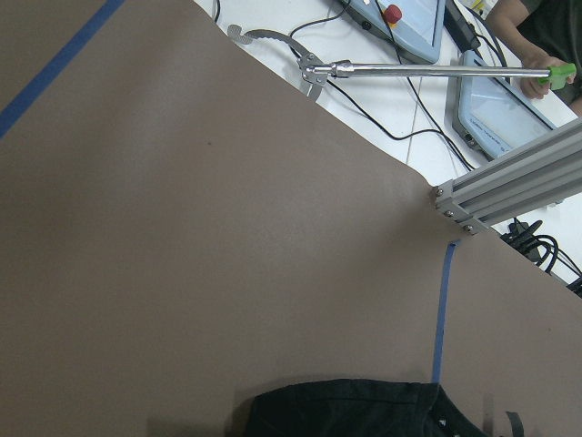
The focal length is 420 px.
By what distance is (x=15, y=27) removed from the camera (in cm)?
29.4

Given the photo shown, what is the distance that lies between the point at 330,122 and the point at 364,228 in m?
0.12

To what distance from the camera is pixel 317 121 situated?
1.389 feet

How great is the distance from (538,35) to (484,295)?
1.02 m

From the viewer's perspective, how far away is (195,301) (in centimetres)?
29.5

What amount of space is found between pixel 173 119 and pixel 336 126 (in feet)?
0.57

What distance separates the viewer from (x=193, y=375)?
0.910 feet

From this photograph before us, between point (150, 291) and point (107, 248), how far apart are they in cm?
4.0

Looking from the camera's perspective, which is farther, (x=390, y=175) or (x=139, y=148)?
(x=390, y=175)

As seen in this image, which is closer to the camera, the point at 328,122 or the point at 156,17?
the point at 156,17

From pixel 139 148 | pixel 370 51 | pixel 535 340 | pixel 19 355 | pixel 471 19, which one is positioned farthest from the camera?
pixel 471 19

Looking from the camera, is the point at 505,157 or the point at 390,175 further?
the point at 390,175

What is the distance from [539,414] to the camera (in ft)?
1.48

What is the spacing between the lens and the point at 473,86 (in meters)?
0.80

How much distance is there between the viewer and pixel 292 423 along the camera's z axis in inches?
11.73

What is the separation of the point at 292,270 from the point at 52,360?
178 mm

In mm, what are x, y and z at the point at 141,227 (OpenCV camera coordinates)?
(-104, 4, 294)

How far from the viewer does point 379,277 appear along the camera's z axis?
39.5 cm

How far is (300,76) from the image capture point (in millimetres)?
588

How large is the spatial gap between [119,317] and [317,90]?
412mm

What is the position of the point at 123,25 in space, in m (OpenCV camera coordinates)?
(-0.136, -0.159, 0.342)

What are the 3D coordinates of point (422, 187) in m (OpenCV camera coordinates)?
(0.147, -0.038, 0.474)

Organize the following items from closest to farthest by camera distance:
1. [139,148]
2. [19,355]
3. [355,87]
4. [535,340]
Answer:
[19,355], [139,148], [535,340], [355,87]
